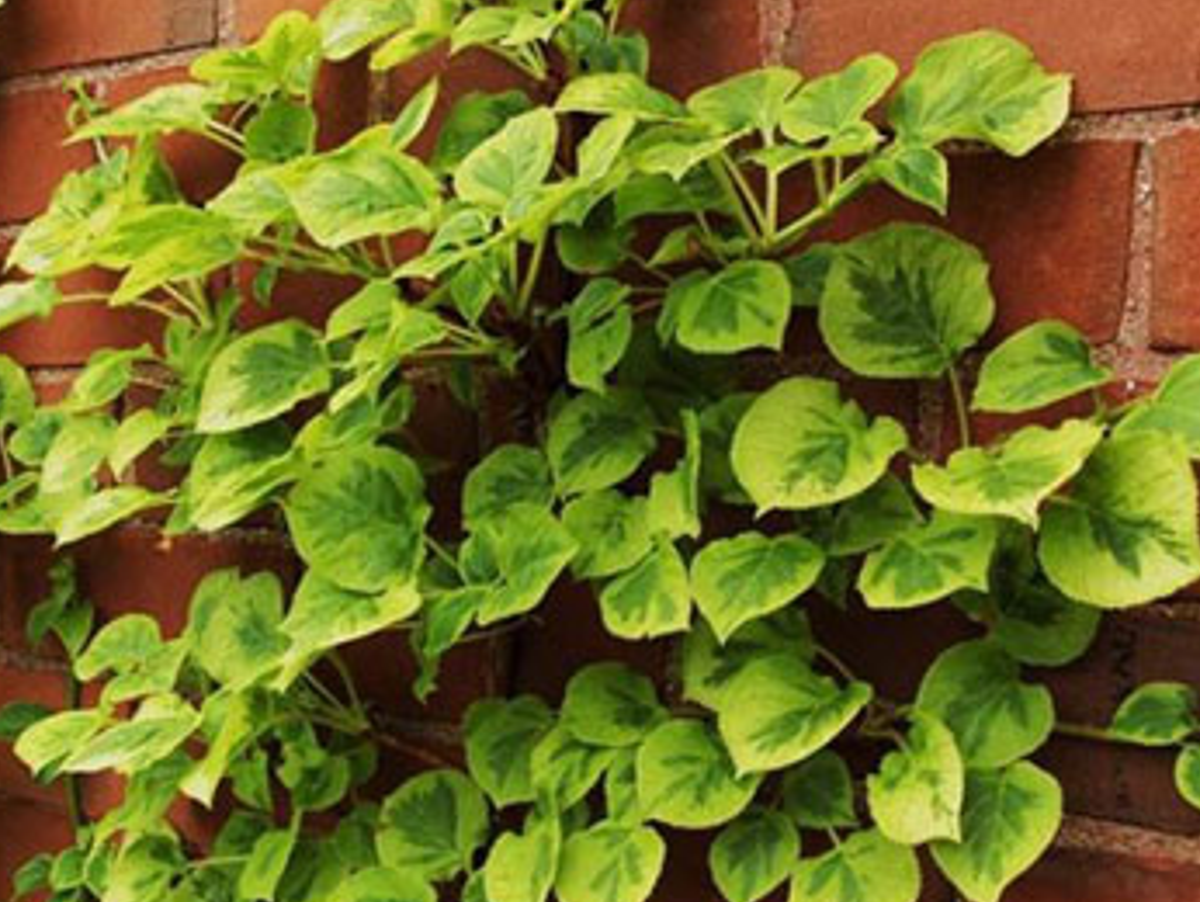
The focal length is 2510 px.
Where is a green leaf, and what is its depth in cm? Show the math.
Location: (1010, 473)
Opposite edges: (924, 497), (1097, 442)
Size in the image = sqrt((1097 - 924)^2 + (497 - 442)^2) = 182 px
Actual size ≈ 6.4 cm
Depth = focal length * actual size / size in the image = 2510 * 6.4 / 182 = 88.3 cm
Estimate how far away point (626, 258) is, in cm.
98.6
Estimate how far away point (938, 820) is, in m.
0.89
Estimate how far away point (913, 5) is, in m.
0.96
